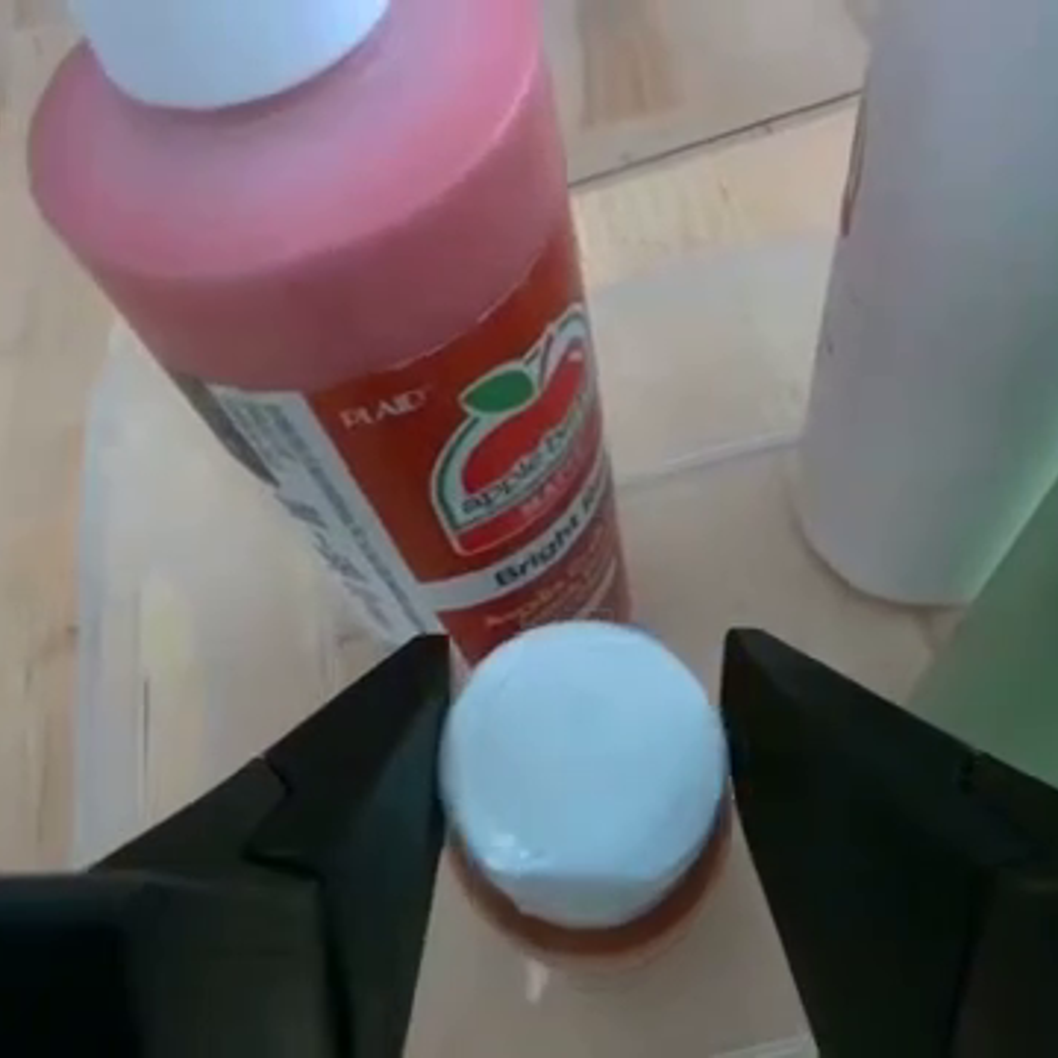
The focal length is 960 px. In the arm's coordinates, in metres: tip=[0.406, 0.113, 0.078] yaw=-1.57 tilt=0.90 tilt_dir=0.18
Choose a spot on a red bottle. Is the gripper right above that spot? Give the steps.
Red bottle: at (327, 295)
Spot straight below the gripper: (609, 689)
Offset right in the image ≈ -0.016 m
Offset up in the image ≈ 0.018 m
Image right, in the arm's axes = (cos(yaw), sin(yaw)) = (cos(-1.57), sin(-1.57)) = (0.001, -1.000)
Image up, in the arm's axes = (-sin(yaw), cos(yaw)) = (1.000, 0.001)
Move = offset right · image right + offset up · image up = -0.016 · (0.001, -1.000) + 0.018 · (1.000, 0.001) = (0.018, 0.016) m
New position = tip + move = (0.406, 0.113) + (0.018, 0.016) = (0.424, 0.129) m
Distance to move = √(0.018² + 0.016²) = 0.024 m
Lined up (within 0.02 m)? 0.024 ≥ 0.02, so no
